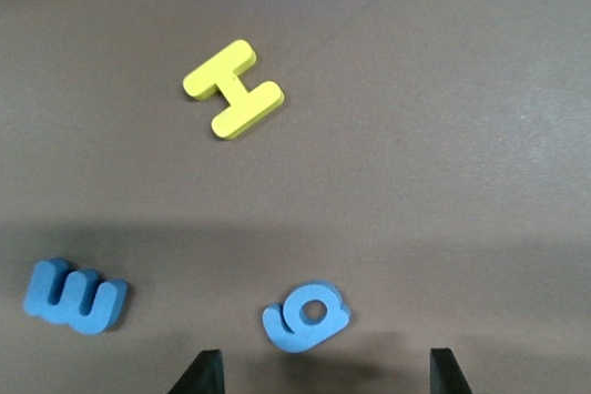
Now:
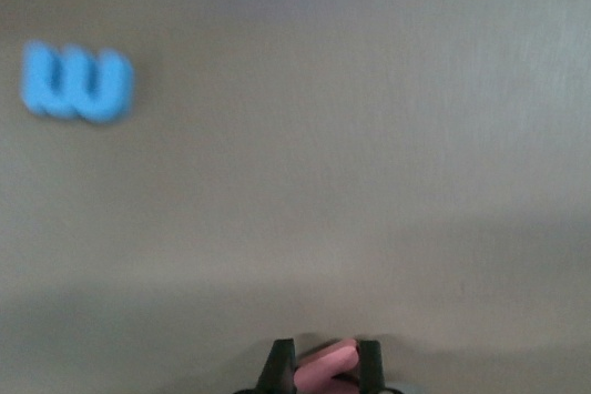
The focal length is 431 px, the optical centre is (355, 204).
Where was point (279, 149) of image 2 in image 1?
[242, 388]
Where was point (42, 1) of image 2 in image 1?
[58, 211]
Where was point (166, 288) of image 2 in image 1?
out of view
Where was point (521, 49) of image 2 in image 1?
[470, 348]
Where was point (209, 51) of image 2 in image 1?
[196, 289]
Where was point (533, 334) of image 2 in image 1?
out of view
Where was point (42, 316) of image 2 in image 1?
out of view
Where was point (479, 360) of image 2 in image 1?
out of view
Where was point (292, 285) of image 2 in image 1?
out of view
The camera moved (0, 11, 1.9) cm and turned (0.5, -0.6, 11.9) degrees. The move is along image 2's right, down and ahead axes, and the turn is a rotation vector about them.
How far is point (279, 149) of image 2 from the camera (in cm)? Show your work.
Match in image 1: (242, 388)
Lens distortion: small
Corrected for the turn = (242, 388) rotated by (-0.5, 0.6, -11.9) degrees = (287, 411)
Disparity in y = 411 - 149 = 262 px
Pixels from centre = 411 - 204 = 207 px
Depth = (focal length * move down - pixels from centre * move ahead) / disparity = (431 * 11 - 207 * 1.9) / 262 = (4741 - 393.3) / 262 = 4347.7 / 262 = 16.6 cm
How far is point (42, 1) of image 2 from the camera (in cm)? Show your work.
Match in image 1: (58, 211)
Lens distortion: small
Corrected for the turn = (58, 211) rotated by (-0.5, 0.6, -11.9) degrees = (72, 275)
Disparity in y = 275 - 1 = 274 px
Pixels from centre = 275 - 204 = 71 px
Depth = (focal length * move down - pixels from centre * move ahead) / disparity = (431 * 11 - 71 * 1.9) / 274 = (4741 - 134.9) / 274 = 4606.1 / 274 = 16.8 cm
